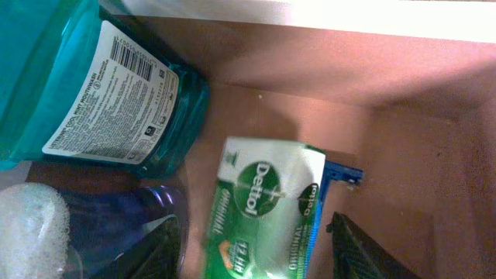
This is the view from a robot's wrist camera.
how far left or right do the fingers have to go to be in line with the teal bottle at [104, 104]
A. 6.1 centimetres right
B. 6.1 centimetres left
B. 6.1 centimetres left

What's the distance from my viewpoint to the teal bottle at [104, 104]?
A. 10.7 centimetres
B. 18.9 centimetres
A. 10.7 centimetres

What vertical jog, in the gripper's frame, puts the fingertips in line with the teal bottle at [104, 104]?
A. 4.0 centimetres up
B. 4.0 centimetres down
A. 4.0 centimetres up

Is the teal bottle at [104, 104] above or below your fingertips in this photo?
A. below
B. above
B. above

